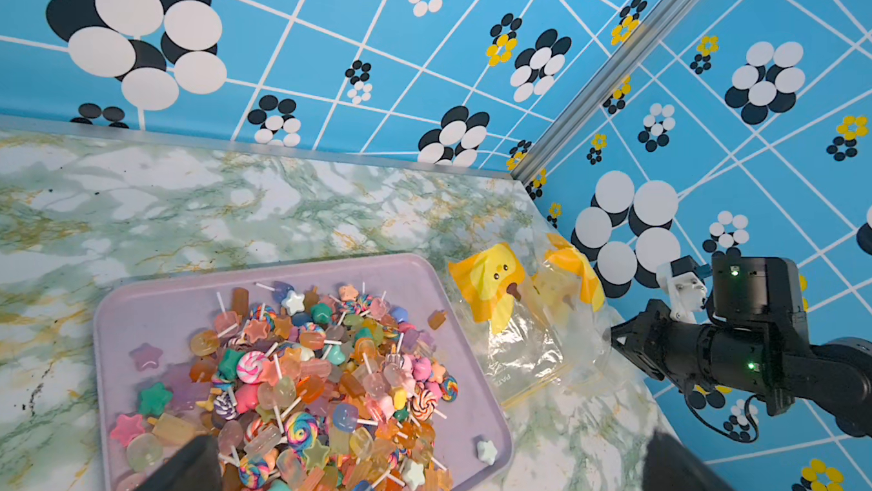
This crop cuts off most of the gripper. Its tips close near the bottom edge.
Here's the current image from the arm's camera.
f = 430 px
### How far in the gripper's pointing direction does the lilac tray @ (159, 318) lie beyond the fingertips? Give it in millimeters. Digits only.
249

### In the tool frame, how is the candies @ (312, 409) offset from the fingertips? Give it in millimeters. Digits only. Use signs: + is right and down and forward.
-97, 228, 203

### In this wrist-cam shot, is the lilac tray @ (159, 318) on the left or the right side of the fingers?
left

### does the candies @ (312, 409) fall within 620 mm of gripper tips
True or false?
true

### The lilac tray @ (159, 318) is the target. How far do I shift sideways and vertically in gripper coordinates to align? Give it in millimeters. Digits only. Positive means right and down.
-241, 171

